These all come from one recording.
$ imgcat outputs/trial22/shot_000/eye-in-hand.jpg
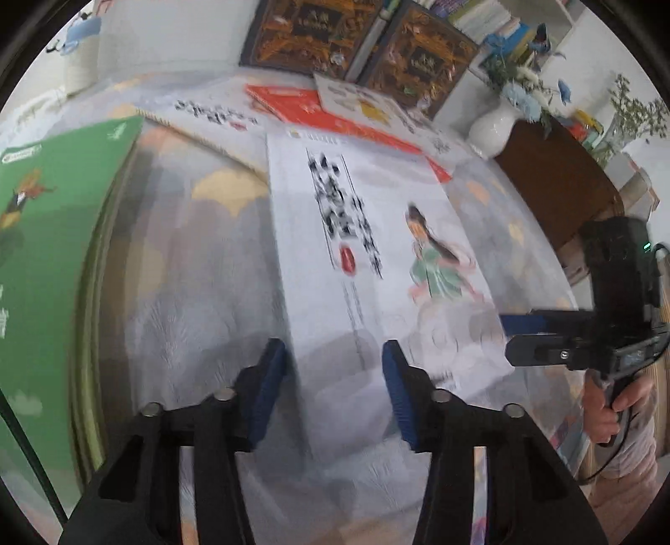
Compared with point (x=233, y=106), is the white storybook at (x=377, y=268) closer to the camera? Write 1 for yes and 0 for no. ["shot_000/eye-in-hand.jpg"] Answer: 1
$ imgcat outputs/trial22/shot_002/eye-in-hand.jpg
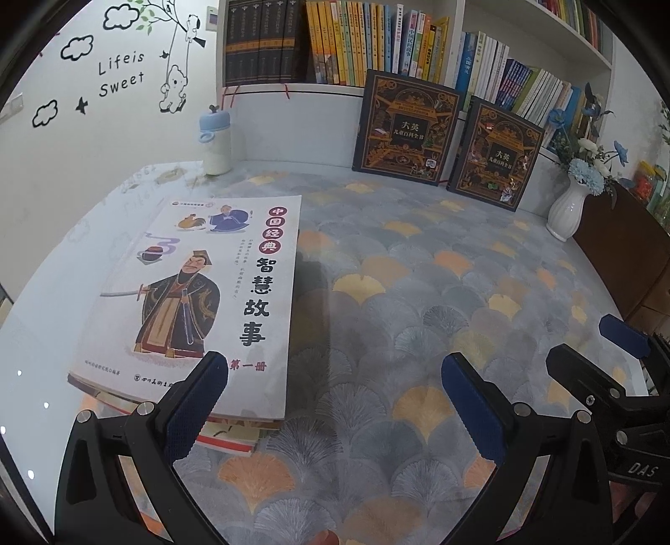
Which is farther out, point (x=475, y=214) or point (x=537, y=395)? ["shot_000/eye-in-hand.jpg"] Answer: point (x=475, y=214)
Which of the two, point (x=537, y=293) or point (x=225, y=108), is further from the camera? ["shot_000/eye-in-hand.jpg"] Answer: point (x=537, y=293)
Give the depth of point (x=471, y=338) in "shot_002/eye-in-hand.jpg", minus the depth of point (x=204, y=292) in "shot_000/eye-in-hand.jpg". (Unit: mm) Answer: 122 millimeters
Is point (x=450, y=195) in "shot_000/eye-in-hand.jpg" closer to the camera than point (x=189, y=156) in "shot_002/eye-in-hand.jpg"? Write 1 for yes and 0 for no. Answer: 1
